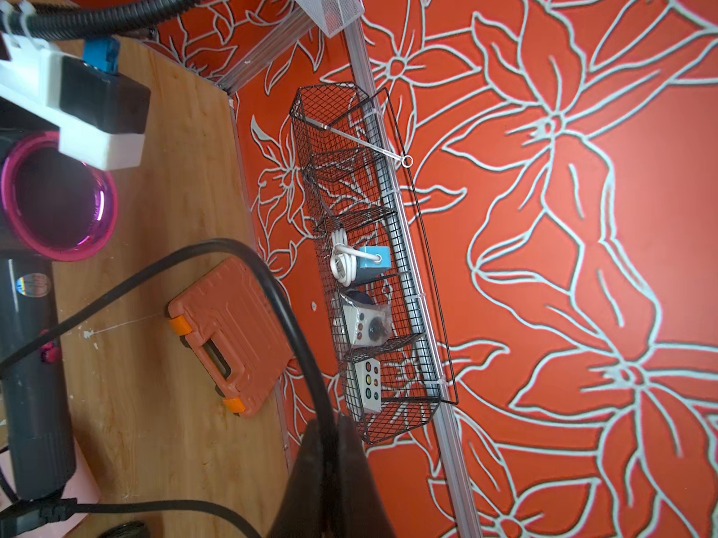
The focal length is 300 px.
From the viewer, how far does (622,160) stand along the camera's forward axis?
481 mm

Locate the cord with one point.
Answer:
(295, 335)

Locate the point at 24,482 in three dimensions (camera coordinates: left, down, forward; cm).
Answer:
(24.9, 14.9, 20.3)

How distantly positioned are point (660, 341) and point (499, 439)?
27.5 centimetres

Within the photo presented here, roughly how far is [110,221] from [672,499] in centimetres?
75.5

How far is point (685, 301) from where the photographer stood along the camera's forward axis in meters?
0.462

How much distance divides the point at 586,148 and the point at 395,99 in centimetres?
34.3

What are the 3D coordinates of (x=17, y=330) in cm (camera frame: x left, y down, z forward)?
(24.5, 4.2, 19.4)

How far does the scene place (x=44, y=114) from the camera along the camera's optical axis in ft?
0.504

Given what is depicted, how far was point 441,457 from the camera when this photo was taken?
612 mm

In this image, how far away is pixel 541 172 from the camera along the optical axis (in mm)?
526

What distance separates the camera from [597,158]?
49.4 centimetres

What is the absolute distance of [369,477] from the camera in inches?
2.81

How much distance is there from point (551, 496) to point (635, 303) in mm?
321

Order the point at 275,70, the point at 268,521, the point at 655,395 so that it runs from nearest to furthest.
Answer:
the point at 655,395 → the point at 268,521 → the point at 275,70

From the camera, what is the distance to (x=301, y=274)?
73.4 cm

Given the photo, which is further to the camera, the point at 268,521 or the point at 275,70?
the point at 275,70

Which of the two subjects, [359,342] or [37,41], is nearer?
[37,41]
